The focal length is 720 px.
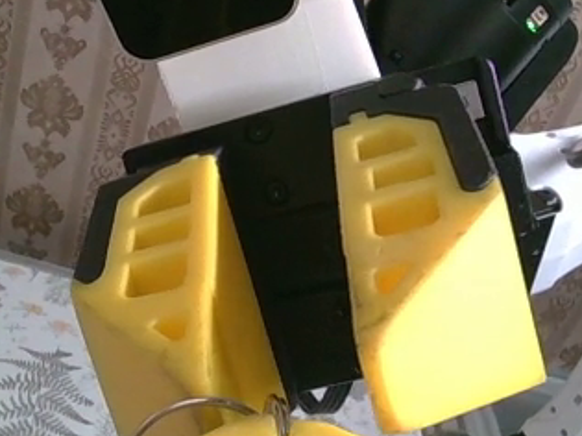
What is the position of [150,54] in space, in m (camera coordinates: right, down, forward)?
(-0.032, -0.037, 0.160)

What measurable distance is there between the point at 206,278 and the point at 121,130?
696 millimetres

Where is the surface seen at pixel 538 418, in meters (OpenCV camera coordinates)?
(0.193, 0.157, 0.573)

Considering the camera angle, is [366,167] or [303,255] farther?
[303,255]

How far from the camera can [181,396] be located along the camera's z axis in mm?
98

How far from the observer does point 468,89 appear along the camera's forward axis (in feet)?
0.56

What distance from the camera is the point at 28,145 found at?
2.589 ft

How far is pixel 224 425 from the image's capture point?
0.314ft

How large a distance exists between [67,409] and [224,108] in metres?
0.54

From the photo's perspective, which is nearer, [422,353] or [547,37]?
[422,353]

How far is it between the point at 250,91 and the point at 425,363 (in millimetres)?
89

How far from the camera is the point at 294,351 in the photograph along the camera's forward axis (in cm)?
17.0

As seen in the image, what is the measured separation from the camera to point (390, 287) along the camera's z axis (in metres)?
0.10

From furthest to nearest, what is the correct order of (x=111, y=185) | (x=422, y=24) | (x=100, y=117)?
(x=100, y=117) → (x=422, y=24) → (x=111, y=185)

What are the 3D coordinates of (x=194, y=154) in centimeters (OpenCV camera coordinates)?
(-2.2, -1.5, 16.3)

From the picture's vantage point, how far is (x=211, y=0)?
154 mm

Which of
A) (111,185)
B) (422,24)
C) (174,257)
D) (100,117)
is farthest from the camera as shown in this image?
(100,117)

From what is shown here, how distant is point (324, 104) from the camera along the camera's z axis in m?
0.16

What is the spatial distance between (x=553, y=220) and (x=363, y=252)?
212 mm

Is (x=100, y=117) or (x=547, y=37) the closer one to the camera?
(x=547, y=37)

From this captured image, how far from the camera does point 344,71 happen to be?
0.16 metres

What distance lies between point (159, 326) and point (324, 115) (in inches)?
2.77

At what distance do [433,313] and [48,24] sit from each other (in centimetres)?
71.0
